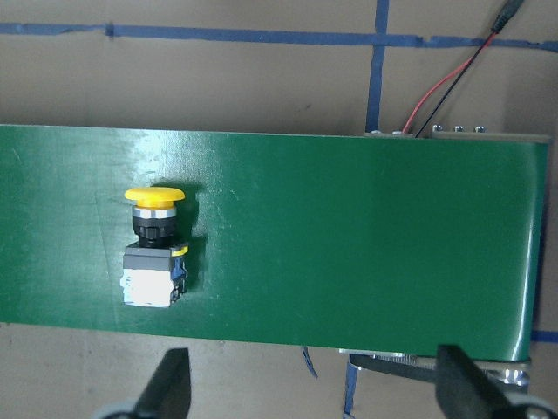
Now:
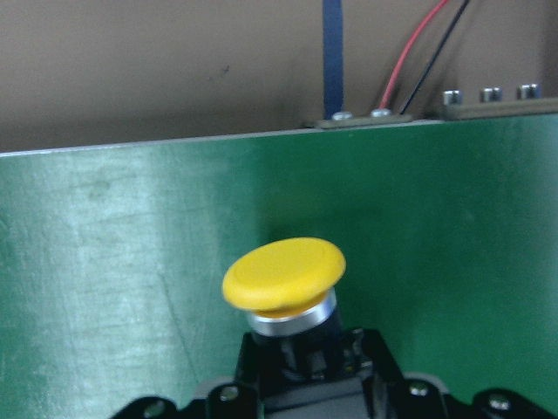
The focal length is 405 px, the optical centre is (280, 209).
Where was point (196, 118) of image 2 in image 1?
[286, 132]
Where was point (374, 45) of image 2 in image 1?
[399, 101]
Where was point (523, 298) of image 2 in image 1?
[472, 247]
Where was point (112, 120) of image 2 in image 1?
[235, 128]
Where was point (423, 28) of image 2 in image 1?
[430, 94]
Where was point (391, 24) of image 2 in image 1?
[410, 90]
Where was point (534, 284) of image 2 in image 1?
[479, 240]
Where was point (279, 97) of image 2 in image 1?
[338, 125]
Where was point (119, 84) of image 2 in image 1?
[243, 107]
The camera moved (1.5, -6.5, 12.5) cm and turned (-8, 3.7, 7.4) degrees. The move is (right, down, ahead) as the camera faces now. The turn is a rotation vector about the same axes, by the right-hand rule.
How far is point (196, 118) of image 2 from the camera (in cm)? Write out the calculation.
Match in image 1: (286, 132)
Lens distortion: small
Without the rotation = (286, 132) rotated by (8, -3.7, -7.4) degrees = (245, 73)
Disparity in x = 245 − 196 = 49 px
Pixels from centre = 245 − 280 = -35 px
Depth = (focal length × move right − pixels from centre × move ahead) / disparity = (405 × 1.5 − (-35) × 12.5) / 49 = (607.5 − (-437.5)) / 49 = 1045 / 49 = 21.3 cm
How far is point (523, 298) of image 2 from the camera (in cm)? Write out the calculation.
Match in image 1: (472, 247)
Lens distortion: small
Without the rotation = (472, 247) rotated by (8, -3.7, -7.4) degrees = (441, 167)
Disparity in y = 167 − 298 = -131 px
Pixels from centre = 167 − 209 = -42 px
Depth = (focal length × move down − pixels from centre × move ahead) / disparity = (405 × (-6.5) − (-42) × 12.5) / (-131) = (-2632.5 − (-525)) / (-131) = -2107.5 / (-131) = 16.1 cm
